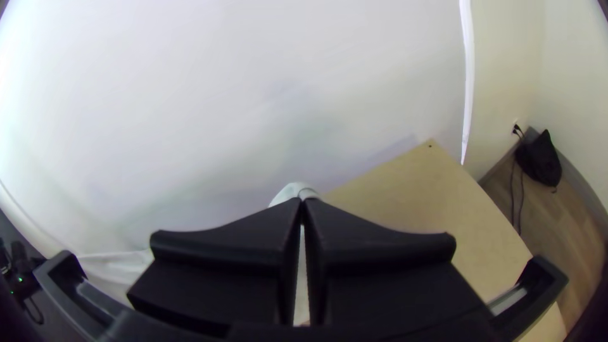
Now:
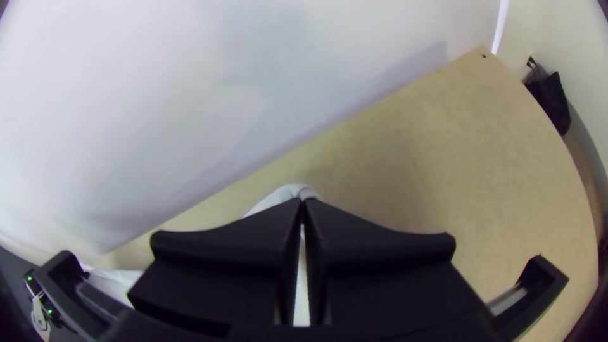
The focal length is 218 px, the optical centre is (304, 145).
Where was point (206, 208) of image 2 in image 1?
hidden
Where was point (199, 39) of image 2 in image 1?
[273, 138]
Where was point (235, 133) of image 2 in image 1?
[280, 190]
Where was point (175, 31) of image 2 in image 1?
[262, 132]
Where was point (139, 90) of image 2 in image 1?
[233, 157]
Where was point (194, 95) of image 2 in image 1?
[263, 165]
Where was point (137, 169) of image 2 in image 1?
[210, 202]
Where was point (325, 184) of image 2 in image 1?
hidden
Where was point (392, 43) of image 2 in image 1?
[375, 142]
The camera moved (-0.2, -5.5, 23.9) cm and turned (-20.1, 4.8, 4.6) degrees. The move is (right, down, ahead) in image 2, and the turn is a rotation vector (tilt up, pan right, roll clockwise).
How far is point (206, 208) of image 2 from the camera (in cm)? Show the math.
In image 1: hidden, so can't triangulate
Depth ≈ 28.3 cm
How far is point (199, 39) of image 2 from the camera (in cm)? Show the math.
In image 1: (273, 138)
Lens distortion: too large to triangulate
Depth ≈ 19.0 cm
